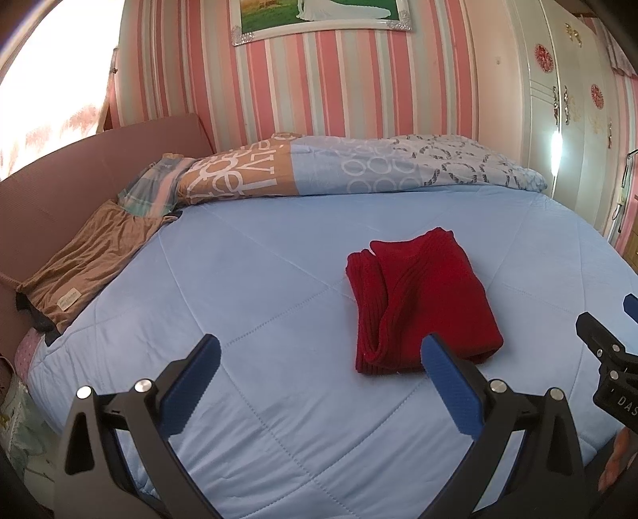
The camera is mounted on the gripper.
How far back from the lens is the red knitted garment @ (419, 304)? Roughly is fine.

338 millimetres

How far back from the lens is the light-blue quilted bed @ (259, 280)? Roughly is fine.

511 millimetres

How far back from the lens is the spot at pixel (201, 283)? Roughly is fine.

519 millimetres

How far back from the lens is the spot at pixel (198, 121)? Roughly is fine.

1583 millimetres

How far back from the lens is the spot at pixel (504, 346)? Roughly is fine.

293 millimetres

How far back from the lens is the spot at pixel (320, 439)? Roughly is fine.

235 millimetres

